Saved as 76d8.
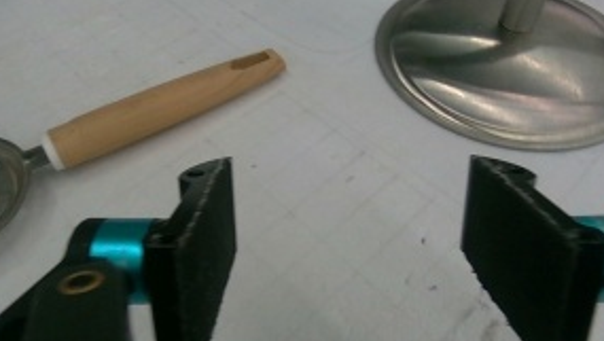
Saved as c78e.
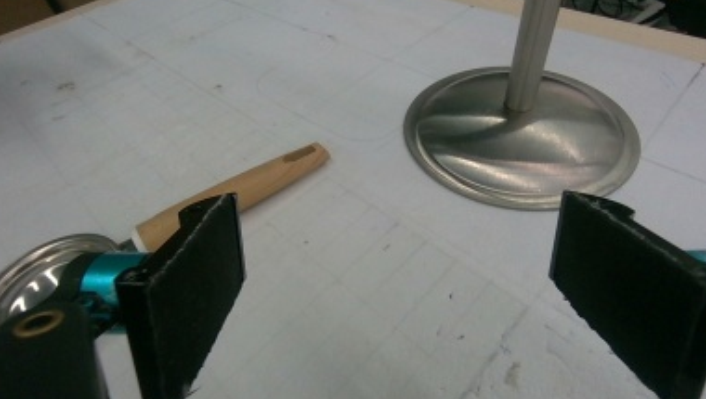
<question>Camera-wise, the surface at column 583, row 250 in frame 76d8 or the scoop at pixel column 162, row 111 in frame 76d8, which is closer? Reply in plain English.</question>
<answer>I'd say the surface at column 583, row 250 in frame 76d8.</answer>
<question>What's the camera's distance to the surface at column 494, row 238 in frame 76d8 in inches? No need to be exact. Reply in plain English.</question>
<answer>4 inches, roughly.</answer>
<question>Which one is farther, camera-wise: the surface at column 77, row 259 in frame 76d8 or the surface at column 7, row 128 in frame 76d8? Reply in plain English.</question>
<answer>The surface at column 7, row 128 in frame 76d8, I'd say.</answer>
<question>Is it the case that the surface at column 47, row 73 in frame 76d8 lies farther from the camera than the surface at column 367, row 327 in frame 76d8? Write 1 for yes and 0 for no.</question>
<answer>1</answer>
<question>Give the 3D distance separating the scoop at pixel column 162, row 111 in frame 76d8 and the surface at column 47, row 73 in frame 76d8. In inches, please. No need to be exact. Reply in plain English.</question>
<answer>About 4 inches apart.</answer>
